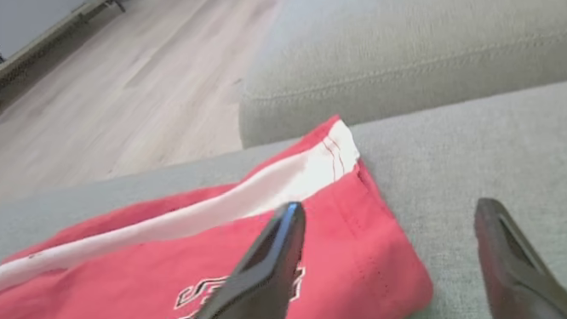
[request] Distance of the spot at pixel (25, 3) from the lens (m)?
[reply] 2.335 m
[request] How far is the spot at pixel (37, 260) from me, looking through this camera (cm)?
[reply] 23.5 cm
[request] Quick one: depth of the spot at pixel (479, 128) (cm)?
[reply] 23.3 cm
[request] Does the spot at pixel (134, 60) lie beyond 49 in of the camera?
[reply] Yes
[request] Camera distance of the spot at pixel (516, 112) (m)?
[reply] 0.233 m
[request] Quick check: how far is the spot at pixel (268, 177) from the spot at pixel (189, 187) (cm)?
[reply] 9.4 cm
